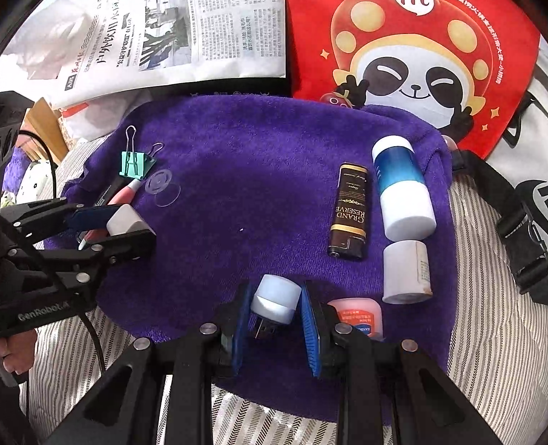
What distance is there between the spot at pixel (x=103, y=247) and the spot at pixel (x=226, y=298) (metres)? Measured in 3D, the distance from the spot at pixel (x=103, y=247) to the spot at pixel (x=226, y=298) is 0.083 m.
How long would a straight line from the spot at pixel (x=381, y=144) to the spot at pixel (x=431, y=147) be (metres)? The spot at pixel (x=431, y=147) lies at a distance from the spot at pixel (x=381, y=144) of about 0.045 m.
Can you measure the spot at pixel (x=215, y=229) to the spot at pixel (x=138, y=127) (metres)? The distance of the spot at pixel (x=215, y=229) from the spot at pixel (x=138, y=127) is about 0.182 m.
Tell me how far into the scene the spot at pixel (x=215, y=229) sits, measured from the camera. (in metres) From the lens, the spot at pixel (x=215, y=229) is about 0.153 m away.
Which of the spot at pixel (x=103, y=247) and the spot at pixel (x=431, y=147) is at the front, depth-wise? Of the spot at pixel (x=103, y=247) and the spot at pixel (x=431, y=147), the one in front from the camera's view is the spot at pixel (x=103, y=247).
